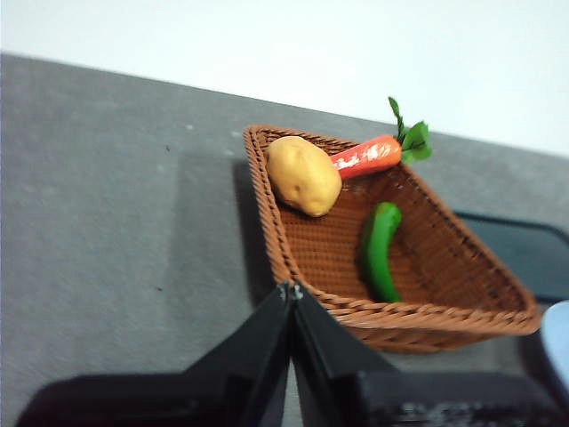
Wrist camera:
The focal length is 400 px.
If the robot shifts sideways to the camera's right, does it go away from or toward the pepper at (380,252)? toward
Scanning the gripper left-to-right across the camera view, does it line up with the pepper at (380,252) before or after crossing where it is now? after
